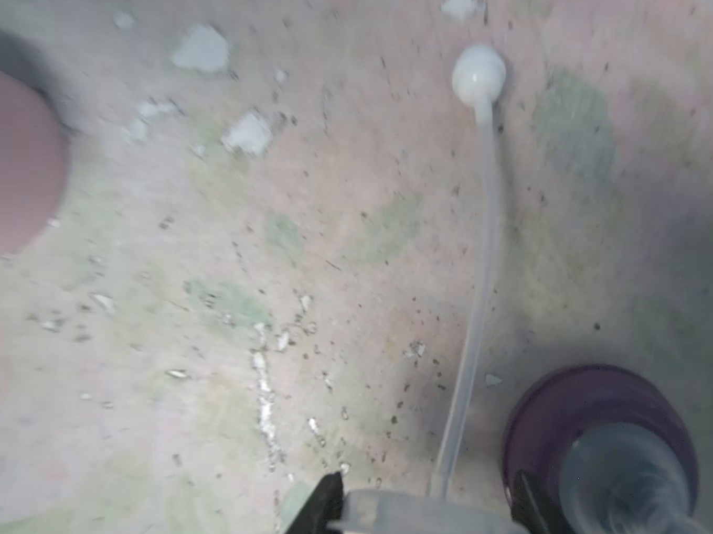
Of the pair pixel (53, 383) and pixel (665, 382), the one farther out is pixel (53, 383).
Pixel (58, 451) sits 15 centimeters from the camera.
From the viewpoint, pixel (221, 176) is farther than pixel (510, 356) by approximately 2 centimeters.
